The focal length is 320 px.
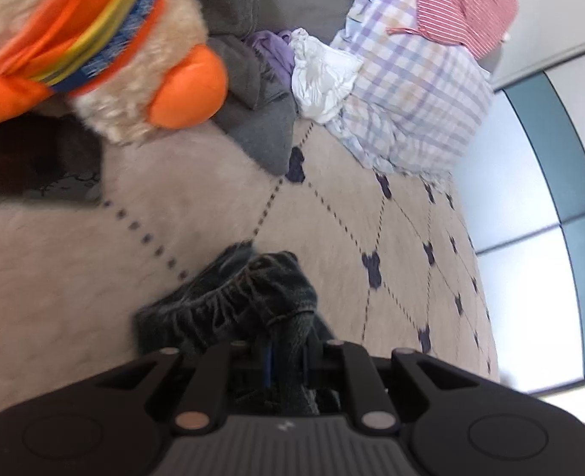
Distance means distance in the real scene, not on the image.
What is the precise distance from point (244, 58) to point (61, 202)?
232mm

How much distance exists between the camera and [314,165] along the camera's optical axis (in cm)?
43.8

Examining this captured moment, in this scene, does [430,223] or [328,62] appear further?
[430,223]

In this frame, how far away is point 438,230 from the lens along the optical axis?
0.805 meters

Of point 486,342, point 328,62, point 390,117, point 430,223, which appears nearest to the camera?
point 328,62

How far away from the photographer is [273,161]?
13.68 inches

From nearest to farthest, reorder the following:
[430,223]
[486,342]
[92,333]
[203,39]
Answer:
[92,333], [203,39], [430,223], [486,342]

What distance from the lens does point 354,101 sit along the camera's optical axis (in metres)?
0.550

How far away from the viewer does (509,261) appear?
1399 mm

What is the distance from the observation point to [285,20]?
0.402 meters

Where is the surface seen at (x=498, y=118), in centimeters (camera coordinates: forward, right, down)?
(138.7, 112.3, -66.2)

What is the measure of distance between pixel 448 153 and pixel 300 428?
865 mm

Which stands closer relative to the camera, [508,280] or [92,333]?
[92,333]

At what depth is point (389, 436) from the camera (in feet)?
0.175

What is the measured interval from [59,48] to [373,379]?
210mm

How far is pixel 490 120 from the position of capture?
1.418 m

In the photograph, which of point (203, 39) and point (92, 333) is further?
point (203, 39)

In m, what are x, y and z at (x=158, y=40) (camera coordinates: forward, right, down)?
(0.173, -0.090, -0.136)

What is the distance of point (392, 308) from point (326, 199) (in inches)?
7.97

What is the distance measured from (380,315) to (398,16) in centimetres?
49.9

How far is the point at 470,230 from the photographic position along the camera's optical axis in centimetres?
154.1

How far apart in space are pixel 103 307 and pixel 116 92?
5.84 inches

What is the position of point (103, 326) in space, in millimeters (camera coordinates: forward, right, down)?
(180, -126, 58)
